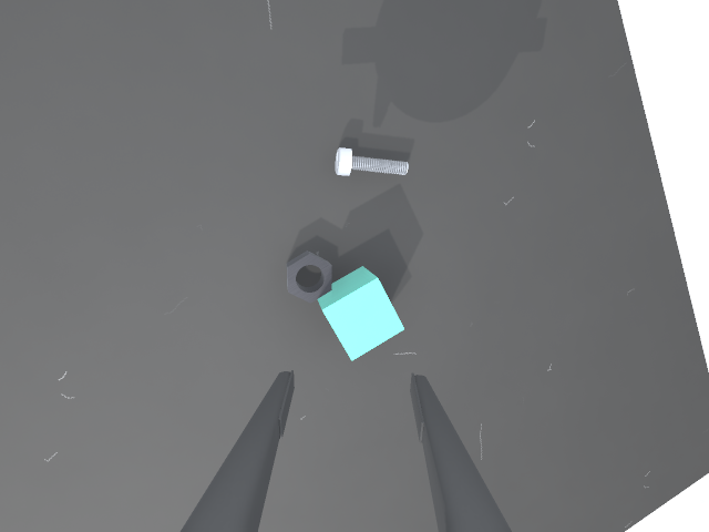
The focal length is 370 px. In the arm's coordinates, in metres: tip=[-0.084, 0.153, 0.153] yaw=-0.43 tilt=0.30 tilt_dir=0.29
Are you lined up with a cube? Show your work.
Cube: pixel (360, 313)
Where the gripper would land: (307, 277)
Offset right in the picture ≈ 0.026 m
Offset up in the picture ≈ -0.012 m
Picture right, in the arm's axes = (cos(yaw), sin(yaw)) = (cos(-0.43), sin(-0.43)) = (0.909, -0.417)
Picture up, in the arm's axes = (-sin(yaw), cos(yaw)) = (0.417, 0.909)
Move = offset right × picture right + offset up × picture up = 0.026 × (0.909, -0.417) + (-0.012) × (0.417, 0.909) = (0.019, -0.022) m
Goal = tip + move = (-0.084, 0.153) + (0.019, -0.022) = (-0.065, 0.131) m
Length of the move = √(0.019² + (-0.022)²) = 0.029 m
Lined up (within 0.02 m)? 0.029 ≥ 0.02, so no
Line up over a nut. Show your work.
Nut: pixel (315, 289)
Where the gripper would land: (307, 277)
Offset right in the picture ≈ 0.003 m
Offset up in the picture ≈ -0.005 m
Picture right, in the arm's axes = (cos(yaw), sin(yaw)) = (cos(-0.43), sin(-0.43)) = (0.909, -0.417)
Picture up, in the arm's axes = (-sin(yaw), cos(yaw)) = (0.417, 0.909)
Move = offset right × picture right + offset up × picture up = 0.003 × (0.909, -0.417) + (-0.005) × (0.417, 0.909) = (0.001, -0.006) m
Goal = tip + move = (-0.084, 0.153) + (0.001, -0.006) = (-0.083, 0.147) m
Length of the move = √(0.001² + (-0.006)²) = 0.006 m
Lined up before the move (within 0.02 m)? 0.006 < 0.02, so yes
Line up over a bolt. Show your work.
Bolt: pixel (367, 164)
Where the gripper would land: (307, 277)
Offset right in the picture ≈ 0.034 m
Offset up in the picture ≈ 0.068 m
Picture right, in the arm's axes = (cos(yaw), sin(yaw)) = (cos(-0.43), sin(-0.43)) = (0.909, -0.417)
Picture up, in the arm's axes = (-sin(yaw), cos(yaw)) = (0.417, 0.909)
Move = offset right × picture right + offset up × picture up = 0.034 × (0.909, -0.417) + 0.068 × (0.417, 0.909) = (0.059, 0.048) m
Goal = tip + move = (-0.084, 0.153) + (0.059, 0.048) = (-0.025, 0.201) m
Length of the move = √(0.059² + 0.048²) = 0.076 m
Lined up before the move (within 0.02 m)? 0.076 ≥ 0.02, so no
